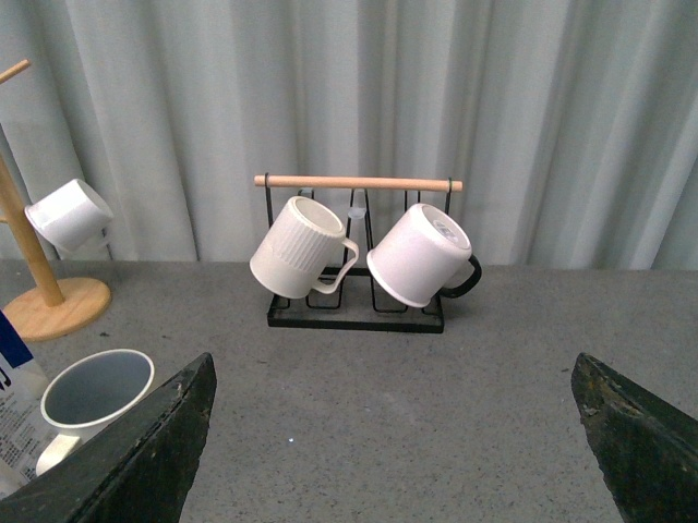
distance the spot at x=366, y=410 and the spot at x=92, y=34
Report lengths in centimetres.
54.1 centimetres

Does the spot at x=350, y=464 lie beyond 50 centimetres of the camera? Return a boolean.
false

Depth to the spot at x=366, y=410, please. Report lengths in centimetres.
44.3 centimetres

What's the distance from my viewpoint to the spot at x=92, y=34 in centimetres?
51.5 centimetres

